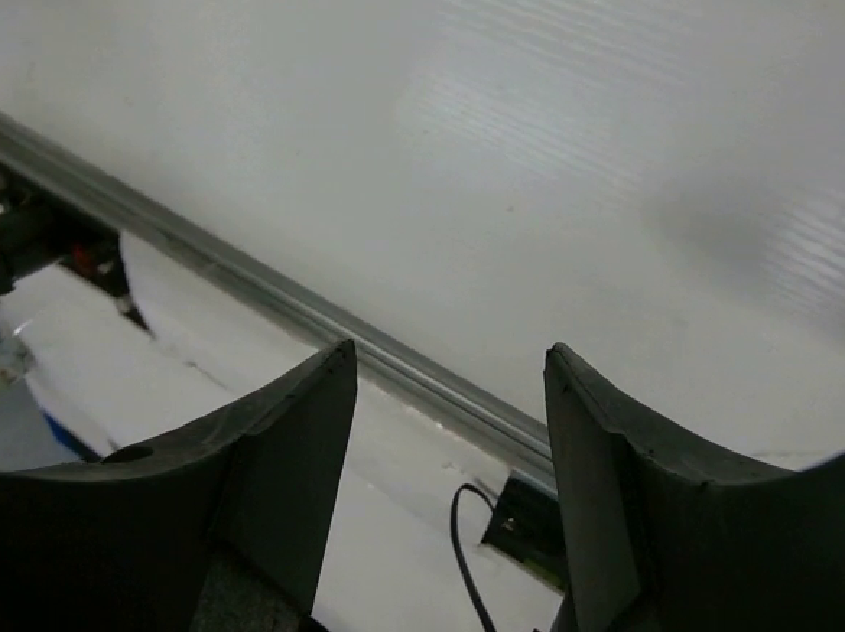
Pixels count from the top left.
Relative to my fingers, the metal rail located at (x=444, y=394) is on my left.
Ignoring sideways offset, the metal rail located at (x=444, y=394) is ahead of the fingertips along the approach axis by 0.116 m.
